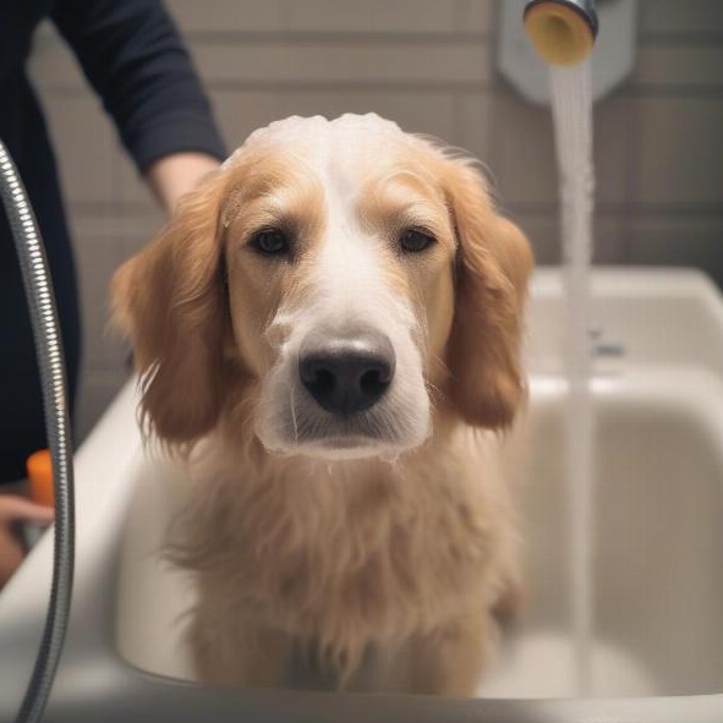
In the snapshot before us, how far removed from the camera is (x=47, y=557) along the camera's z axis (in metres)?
0.68

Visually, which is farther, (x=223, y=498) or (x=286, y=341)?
(x=223, y=498)

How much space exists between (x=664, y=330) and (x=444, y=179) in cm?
64

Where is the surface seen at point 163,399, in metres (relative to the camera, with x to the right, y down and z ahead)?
(-0.15, 0.03, 0.73)

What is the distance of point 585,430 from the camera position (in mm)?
1104

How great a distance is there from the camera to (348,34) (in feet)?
4.37

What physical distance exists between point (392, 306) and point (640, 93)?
3.00 feet

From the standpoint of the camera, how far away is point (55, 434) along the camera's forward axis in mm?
529

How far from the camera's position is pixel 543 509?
1.12 m

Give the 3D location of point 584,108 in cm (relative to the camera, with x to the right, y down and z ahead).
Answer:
(16, -18, 65)

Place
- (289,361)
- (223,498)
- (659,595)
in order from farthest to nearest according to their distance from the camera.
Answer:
(659,595) > (223,498) > (289,361)

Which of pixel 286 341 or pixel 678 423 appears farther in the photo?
pixel 678 423

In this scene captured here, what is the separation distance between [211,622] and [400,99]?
0.84 metres

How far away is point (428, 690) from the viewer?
83cm

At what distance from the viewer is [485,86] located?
4.40 feet

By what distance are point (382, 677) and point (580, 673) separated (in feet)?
1.14

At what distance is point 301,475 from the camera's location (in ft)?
2.52

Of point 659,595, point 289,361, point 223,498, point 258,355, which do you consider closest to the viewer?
point 289,361

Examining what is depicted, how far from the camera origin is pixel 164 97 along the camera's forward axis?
2.98 feet

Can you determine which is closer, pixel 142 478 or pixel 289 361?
pixel 289 361

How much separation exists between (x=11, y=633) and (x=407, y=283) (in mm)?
345

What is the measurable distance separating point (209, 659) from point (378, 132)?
46 centimetres

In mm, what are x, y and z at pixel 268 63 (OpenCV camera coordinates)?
(-135, -433, 1348)
